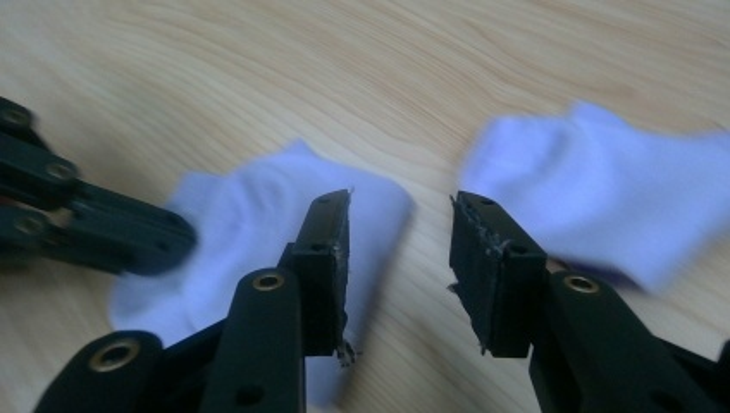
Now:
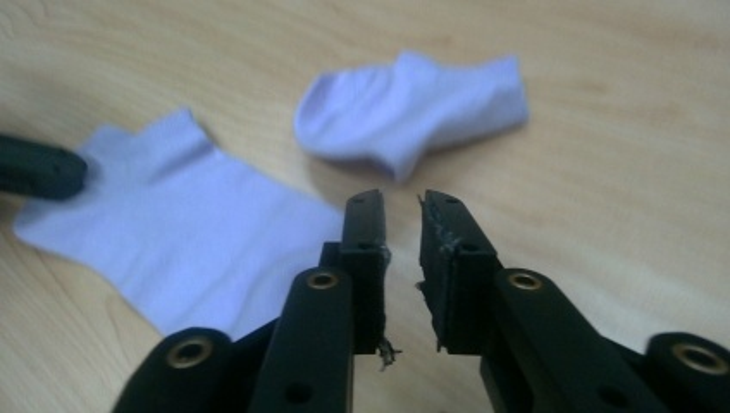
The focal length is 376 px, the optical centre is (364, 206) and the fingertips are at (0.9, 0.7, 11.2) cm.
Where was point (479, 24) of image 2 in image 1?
[668, 77]
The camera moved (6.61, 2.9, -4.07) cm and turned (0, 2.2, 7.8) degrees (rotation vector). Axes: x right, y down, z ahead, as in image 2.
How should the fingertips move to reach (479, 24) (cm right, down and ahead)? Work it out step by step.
In image 1: (668, 77)
Lens distortion: small
Without the rotation = (668, 77) rotated by (0, -2.2, -7.8) degrees = (625, 43)
Parallax in x = 625 - 479 = 146 px
Pixels from centre = 625 - 364 = 261 px
Depth = (focal length * move right - pixels from centre * move ahead) / parallax = (376 * 6.61 - 261 * (-4.07)) / 146 = (2485.36 - (-1062.27)) / 146 = 3547.63 / 146 = 24.3 cm
Right of the camera = (x - centre x) * depth / focal length = (479 - 364) * 24.3 / 376 = 7.4 cm
Down from the camera = (y - centre y) * depth / focal length = (24 - 206) * 24.3 / 376 = -11.8 cm
From the fingertips = (right, down, depth) - fingertips = (7.4, -11.8, 24.3) - (0.9, 0.7, 11.2) = (6.5, -12.5, 13.1) cm
Between the fingers? no
